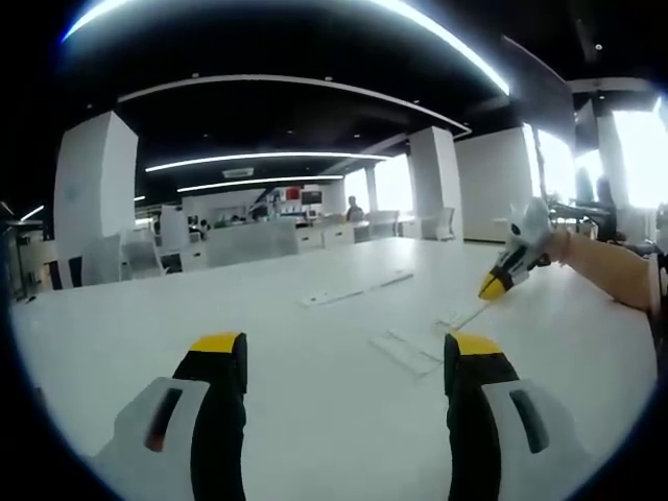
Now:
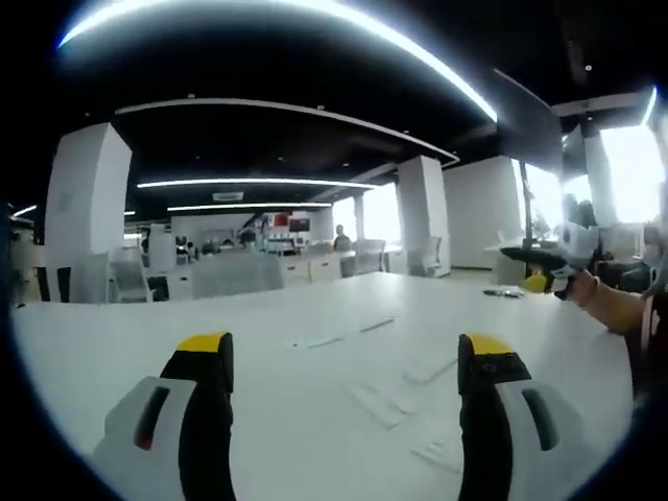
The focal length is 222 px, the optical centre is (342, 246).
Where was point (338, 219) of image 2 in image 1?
[350, 191]
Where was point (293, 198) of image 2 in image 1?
[304, 172]
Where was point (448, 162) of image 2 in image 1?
[459, 133]
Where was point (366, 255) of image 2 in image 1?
[380, 225]
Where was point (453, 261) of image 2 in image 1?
[466, 233]
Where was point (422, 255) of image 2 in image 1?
[435, 225]
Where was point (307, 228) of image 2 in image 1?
[319, 200]
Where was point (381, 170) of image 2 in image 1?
[392, 141]
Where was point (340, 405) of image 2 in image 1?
[361, 355]
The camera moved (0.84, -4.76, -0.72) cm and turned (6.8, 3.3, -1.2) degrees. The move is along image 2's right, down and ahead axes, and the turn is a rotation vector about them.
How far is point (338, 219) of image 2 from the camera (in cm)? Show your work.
Same point in image 1: (350, 191)
Lens distortion: small
Without the rotation = (350, 191) rotated by (-6.8, -3.3, 1.2) degrees = (338, 218)
Disparity in y = 218 - 219 = -1 px, too small to triangulate
Estimated depth: about 516.1 cm
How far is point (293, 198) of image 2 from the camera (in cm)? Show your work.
Same point in image 1: (304, 172)
Lens distortion: small
Without the rotation = (304, 172) rotated by (-6.8, -3.3, 1.2) degrees = (293, 199)
Disparity in y = 199 - 198 = 1 px, too small to triangulate
Estimated depth: about 509.6 cm
